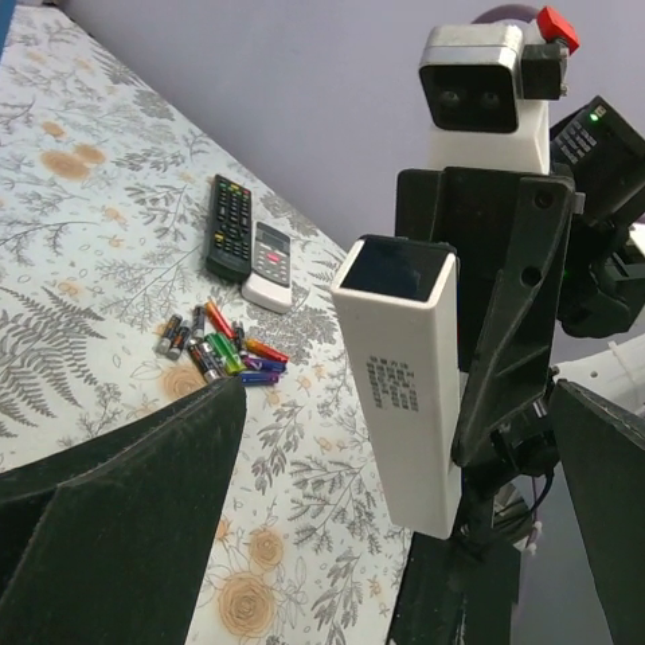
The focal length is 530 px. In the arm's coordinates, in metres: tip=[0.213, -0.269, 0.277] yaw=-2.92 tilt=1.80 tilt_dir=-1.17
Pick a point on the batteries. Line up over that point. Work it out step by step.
Batteries: at (219, 356)
Going straight down, the gripper lands at: (398, 391)
Error right in the image: about -0.019 m
Error up in the image: about 0.252 m
Image right, in the arm's axes = (cos(yaw), sin(yaw)) = (cos(-2.92), sin(-2.92)) = (-0.976, -0.220)
Image up, in the arm's axes = (-sin(yaw), cos(yaw)) = (0.220, -0.976)
Move = error right * image right + error up * image up = -0.019 * (-0.976, -0.220) + 0.252 * (0.220, -0.976) = (0.074, -0.242) m
New position = tip + move = (0.213, -0.269) + (0.074, -0.242) = (0.287, -0.511) m
Length of the move = sqrt(0.074^2 + (-0.242)^2) = 0.253 m
Lined up to begin with (within 0.02 m)? 0.253 >= 0.02, so no
